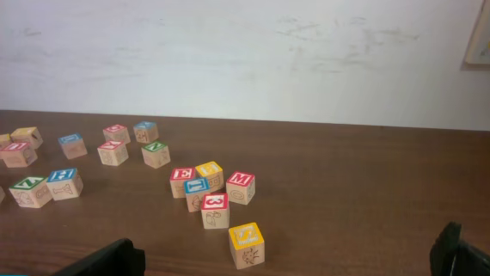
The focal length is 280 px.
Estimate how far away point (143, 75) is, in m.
0.600
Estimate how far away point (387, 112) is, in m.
0.609
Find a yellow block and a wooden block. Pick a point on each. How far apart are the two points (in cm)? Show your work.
Yellow block: pixel (245, 235), depth ≈ 28.9 cm
Wooden block: pixel (241, 180), depth ≈ 37.4 cm
Offset in the image plane ≈ 5.0 cm
Depth offset = 37.4 - 28.9 = 8.5 cm
Distance = √(offset in the image plane² + depth offset²) = √(5.0² + 8.5²) = 9.9 cm
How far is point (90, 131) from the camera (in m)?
0.567
